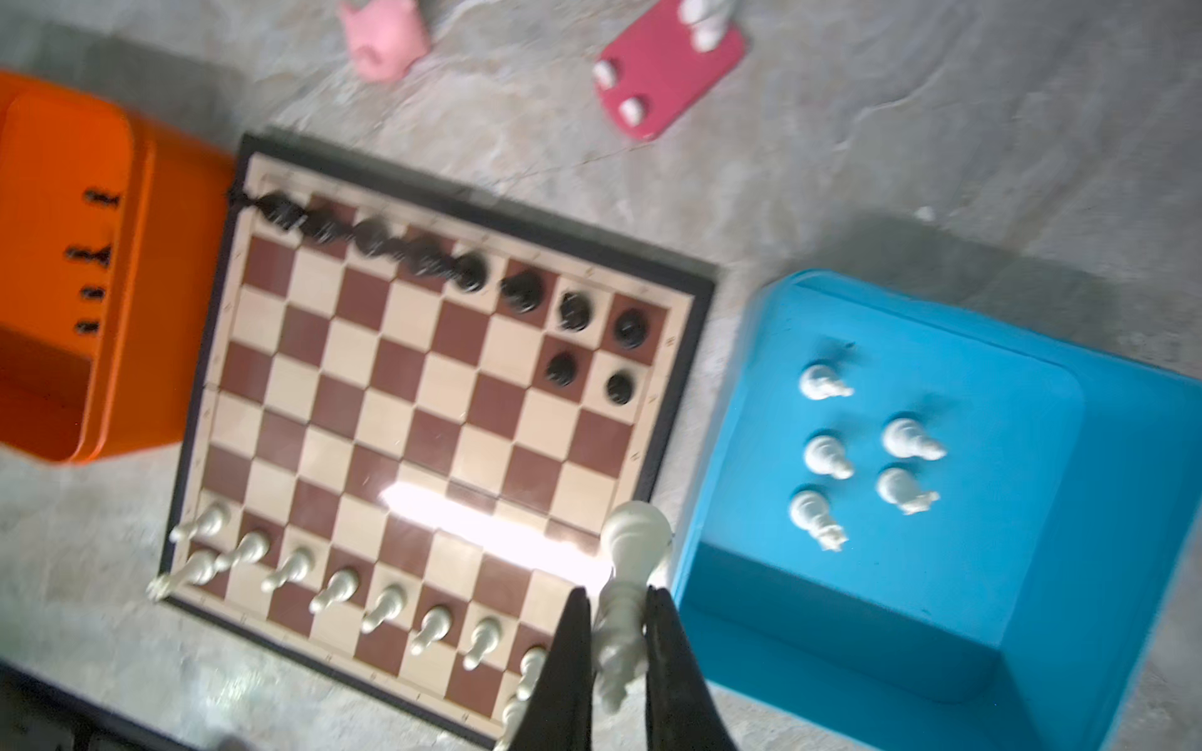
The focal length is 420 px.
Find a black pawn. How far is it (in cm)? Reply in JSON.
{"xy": [631, 321], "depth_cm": 22.5}
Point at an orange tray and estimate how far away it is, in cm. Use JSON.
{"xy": [127, 277], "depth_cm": 21.8}
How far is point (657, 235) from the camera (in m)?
0.240
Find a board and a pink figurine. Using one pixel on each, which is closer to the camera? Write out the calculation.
Board: pixel (390, 442), depth ≈ 24.8 cm
Pink figurine: pixel (385, 29), depth ≈ 22.4 cm
Compare the depths: 22.4 < 24.8
Closer to the camera: pink figurine
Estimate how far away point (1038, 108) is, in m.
0.216
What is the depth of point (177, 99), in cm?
26.7
